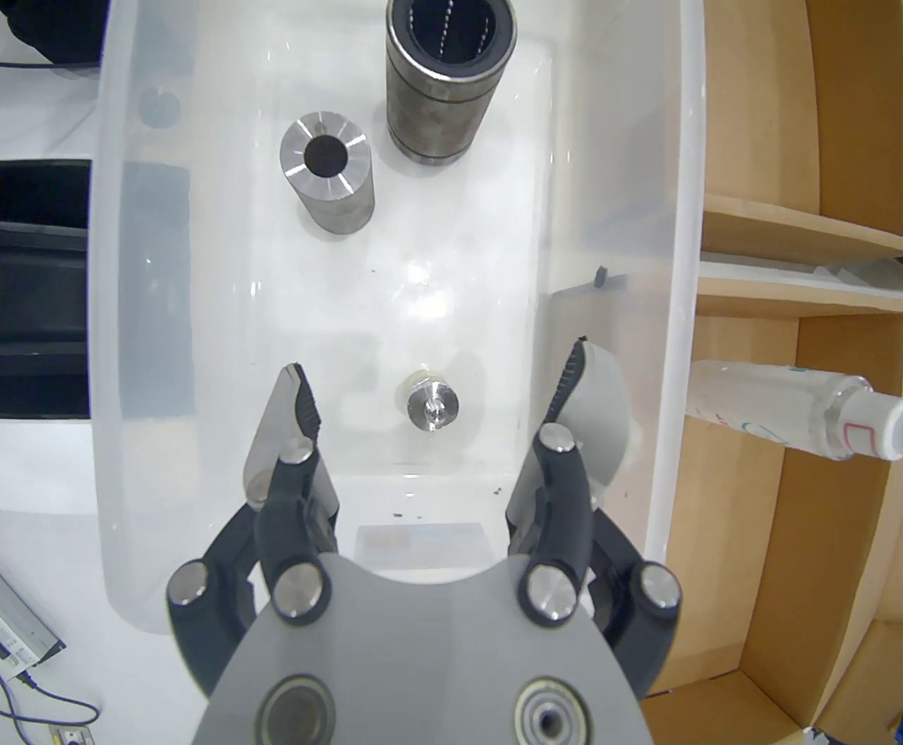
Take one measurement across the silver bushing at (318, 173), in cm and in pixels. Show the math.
Physical size: about 3.6 cm
Endpoints: (285, 176), (371, 169)
Size in pixels = sqrt((371 - 285)^2 + (176 - 169)^2) = 86 px
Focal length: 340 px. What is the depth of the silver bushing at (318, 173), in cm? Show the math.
Depth = focal length * physical size / size in pixels = 340 * 3.6 / 86 = 14.2 cm
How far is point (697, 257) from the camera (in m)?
0.115
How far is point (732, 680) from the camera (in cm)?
25.1
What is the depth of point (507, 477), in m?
0.219
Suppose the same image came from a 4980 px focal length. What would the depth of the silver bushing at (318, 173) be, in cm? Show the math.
Depth = focal length * physical size / size in pixels = 4980 * 3.6 / 86 = 208.5 cm
